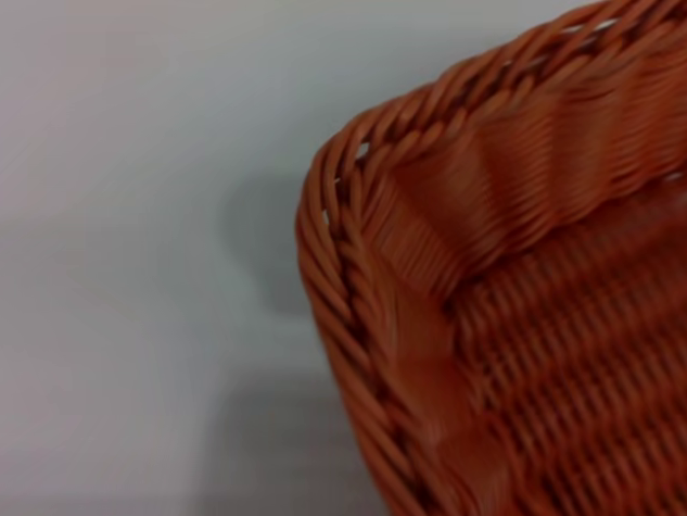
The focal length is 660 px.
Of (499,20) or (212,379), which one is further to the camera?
(499,20)

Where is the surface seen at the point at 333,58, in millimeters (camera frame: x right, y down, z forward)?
(-5, -92, 305)

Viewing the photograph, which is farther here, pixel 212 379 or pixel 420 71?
pixel 420 71

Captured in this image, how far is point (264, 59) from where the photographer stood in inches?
11.87

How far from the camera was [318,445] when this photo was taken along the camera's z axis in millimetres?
253

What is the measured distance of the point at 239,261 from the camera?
10.74 inches

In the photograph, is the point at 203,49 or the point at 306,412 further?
the point at 203,49

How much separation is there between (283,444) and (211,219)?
0.097 meters

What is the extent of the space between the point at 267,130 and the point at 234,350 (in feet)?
0.320

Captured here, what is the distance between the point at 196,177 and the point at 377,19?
0.373ft

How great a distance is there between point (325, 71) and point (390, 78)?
0.098ft

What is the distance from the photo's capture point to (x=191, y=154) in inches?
11.25

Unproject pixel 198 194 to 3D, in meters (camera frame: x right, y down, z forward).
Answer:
(-0.062, -0.027, 0.281)

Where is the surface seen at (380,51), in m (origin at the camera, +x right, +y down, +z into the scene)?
(0.017, -0.095, 0.307)

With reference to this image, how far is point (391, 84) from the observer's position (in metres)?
0.301

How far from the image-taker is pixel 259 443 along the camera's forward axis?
9.94 inches

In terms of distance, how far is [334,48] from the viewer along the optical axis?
12.06 inches

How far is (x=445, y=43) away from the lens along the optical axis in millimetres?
308

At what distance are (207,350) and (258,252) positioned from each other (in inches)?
1.77

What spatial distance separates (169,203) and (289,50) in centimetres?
9.0

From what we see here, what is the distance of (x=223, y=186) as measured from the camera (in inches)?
11.12
